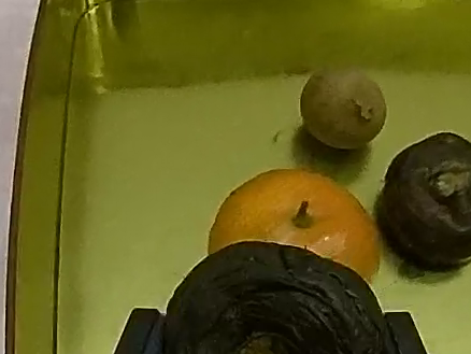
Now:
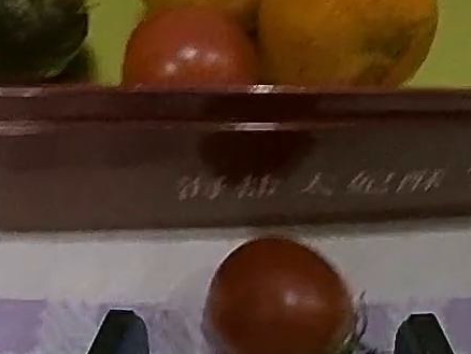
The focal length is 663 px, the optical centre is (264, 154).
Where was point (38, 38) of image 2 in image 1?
out of view
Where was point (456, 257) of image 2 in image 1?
out of view
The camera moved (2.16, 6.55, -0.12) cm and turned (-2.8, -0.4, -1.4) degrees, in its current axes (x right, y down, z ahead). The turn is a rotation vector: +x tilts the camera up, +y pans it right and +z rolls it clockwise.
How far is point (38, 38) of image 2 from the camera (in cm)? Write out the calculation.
In image 1: out of view, so can't triangulate
Depth by eye ≈ 14.2 cm
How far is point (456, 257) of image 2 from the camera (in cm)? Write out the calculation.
In image 1: out of view, so can't triangulate
Depth by eye ≈ 15.0 cm
